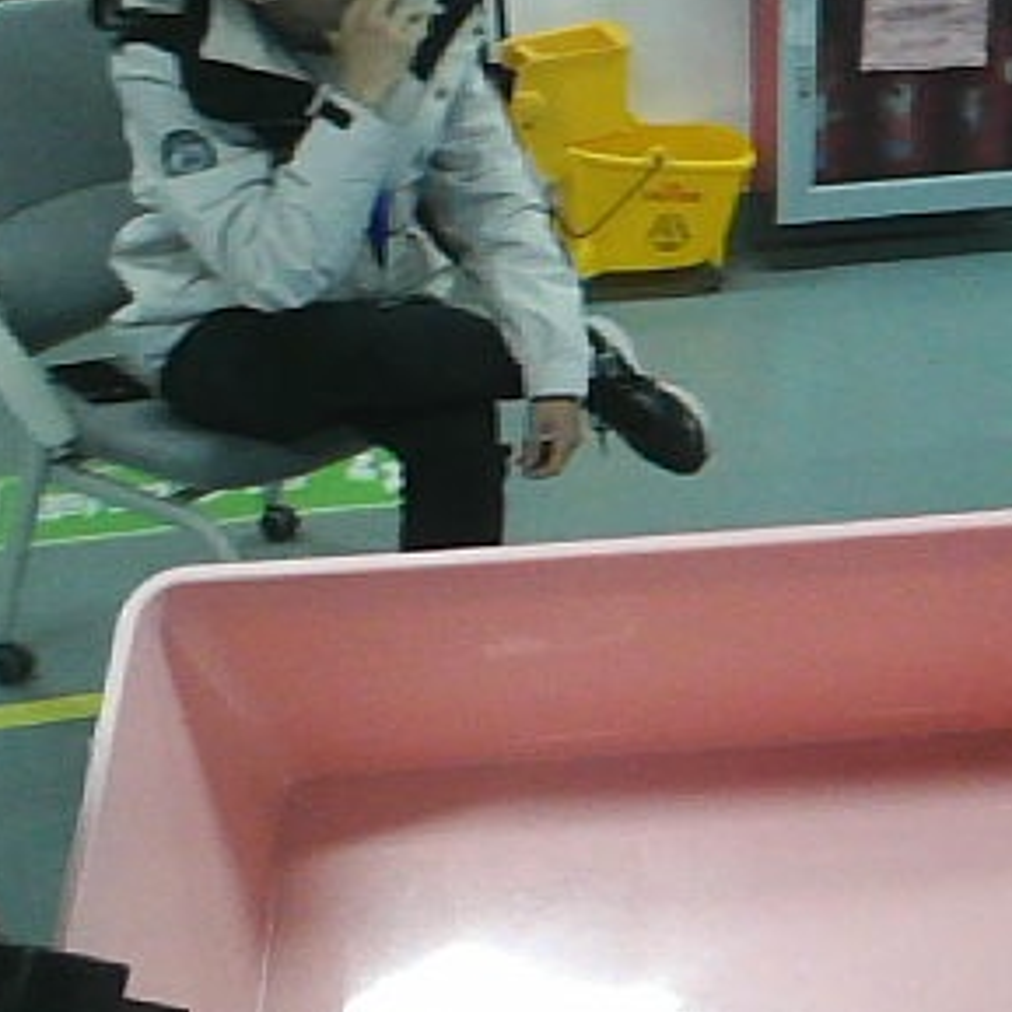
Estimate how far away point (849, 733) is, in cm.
47.3
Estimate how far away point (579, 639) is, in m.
0.428
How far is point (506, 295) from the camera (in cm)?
206.3
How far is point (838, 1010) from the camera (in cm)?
43.6
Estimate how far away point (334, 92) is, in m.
1.872
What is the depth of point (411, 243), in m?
2.080
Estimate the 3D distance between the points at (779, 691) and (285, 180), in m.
1.566
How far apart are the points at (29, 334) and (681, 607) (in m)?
1.964
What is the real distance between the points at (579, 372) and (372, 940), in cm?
161.7
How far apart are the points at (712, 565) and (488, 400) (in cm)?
162.7
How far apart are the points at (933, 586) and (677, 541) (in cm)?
6.4
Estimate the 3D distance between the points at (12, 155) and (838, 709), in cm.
212.8
